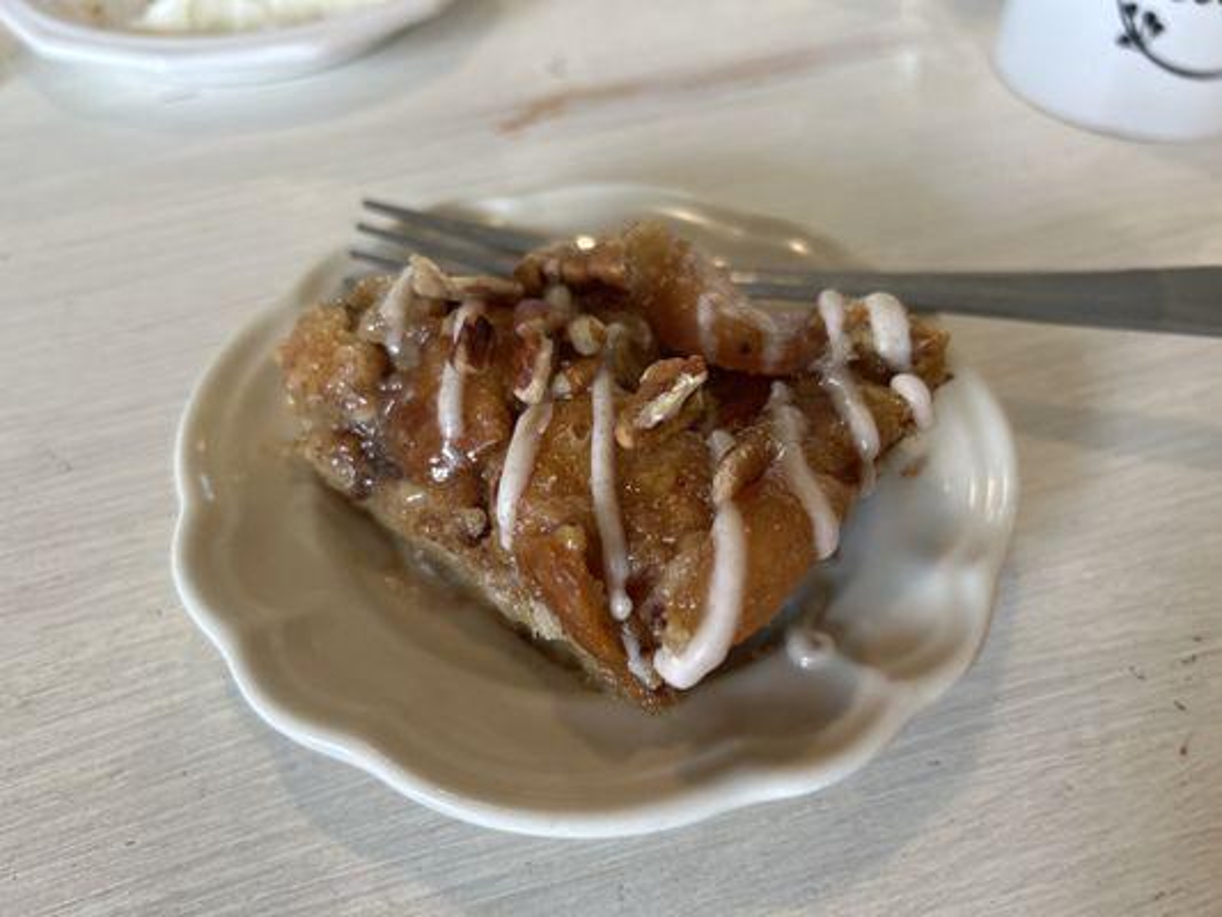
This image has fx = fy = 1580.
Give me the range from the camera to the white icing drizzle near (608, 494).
~10.4 inches.
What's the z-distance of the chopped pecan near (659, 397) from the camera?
~10.5 inches.
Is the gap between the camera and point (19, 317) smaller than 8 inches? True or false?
False.
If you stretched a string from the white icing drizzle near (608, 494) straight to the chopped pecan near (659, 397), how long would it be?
~0.7 inches.
